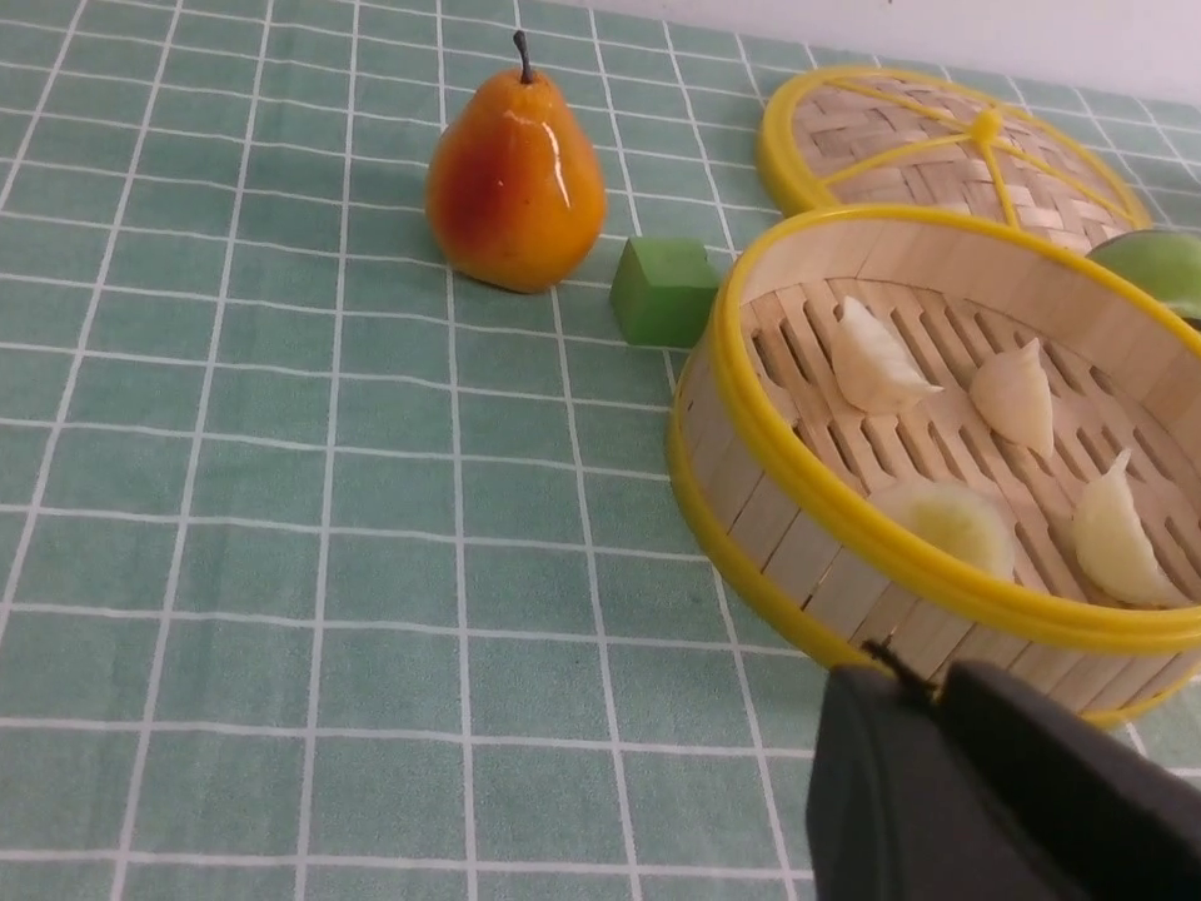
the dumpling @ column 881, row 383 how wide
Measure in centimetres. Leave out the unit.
4.2
